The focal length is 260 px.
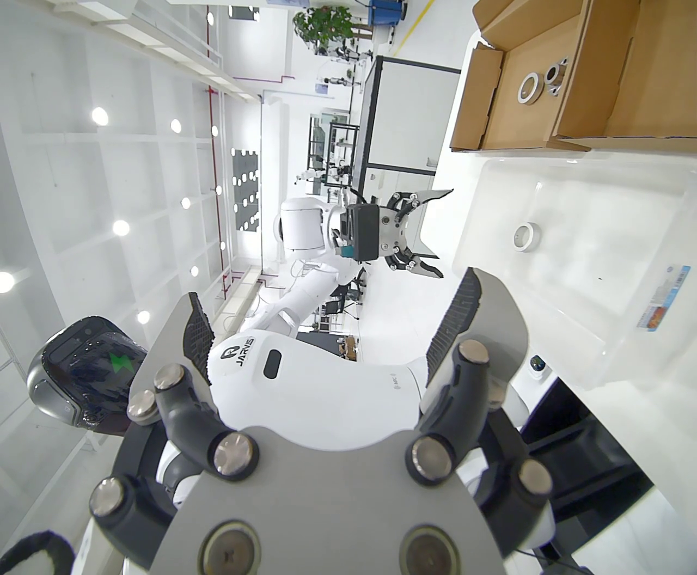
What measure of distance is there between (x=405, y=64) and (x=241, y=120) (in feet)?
20.53

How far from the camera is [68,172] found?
3058 millimetres

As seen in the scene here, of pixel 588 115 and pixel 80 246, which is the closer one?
pixel 588 115

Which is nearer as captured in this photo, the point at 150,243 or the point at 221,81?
the point at 150,243

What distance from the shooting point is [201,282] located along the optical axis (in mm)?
6031

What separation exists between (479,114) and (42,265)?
4.26 m

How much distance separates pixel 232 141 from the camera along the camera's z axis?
6084mm

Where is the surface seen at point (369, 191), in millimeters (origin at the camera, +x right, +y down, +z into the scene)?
(145, -356, 1052)

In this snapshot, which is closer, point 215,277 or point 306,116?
point 306,116

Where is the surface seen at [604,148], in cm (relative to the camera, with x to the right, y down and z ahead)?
(33.6, -16.1, 28.7)

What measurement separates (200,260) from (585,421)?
6577mm

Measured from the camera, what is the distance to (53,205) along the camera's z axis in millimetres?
2938

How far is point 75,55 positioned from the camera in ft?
9.45

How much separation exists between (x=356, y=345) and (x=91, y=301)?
4233 mm

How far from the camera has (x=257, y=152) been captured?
6.09 meters

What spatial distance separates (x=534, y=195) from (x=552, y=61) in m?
0.22

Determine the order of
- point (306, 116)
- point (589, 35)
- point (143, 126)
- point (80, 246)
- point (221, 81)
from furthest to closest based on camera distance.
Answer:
point (306, 116) > point (221, 81) > point (143, 126) > point (80, 246) > point (589, 35)

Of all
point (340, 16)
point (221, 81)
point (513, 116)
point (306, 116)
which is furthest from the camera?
point (306, 116)

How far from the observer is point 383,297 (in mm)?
4140

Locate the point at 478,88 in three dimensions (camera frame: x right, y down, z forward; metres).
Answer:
(0.323, -0.421, 0.541)

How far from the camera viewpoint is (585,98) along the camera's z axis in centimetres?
28.2

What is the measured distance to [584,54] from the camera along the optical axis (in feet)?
0.87

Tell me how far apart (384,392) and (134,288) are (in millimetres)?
5013
